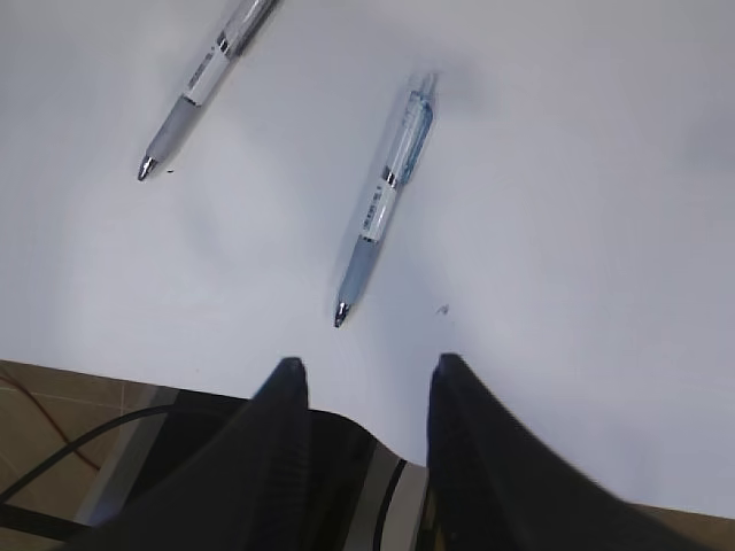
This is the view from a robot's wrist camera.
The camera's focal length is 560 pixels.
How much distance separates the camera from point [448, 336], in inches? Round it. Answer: Around 13 in
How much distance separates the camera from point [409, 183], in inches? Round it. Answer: Around 12 in
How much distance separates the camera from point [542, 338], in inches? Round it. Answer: Around 13 in
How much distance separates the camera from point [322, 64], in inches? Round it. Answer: Around 12 in
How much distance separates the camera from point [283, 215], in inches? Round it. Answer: Around 13 in
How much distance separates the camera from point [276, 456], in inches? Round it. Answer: Around 3 in
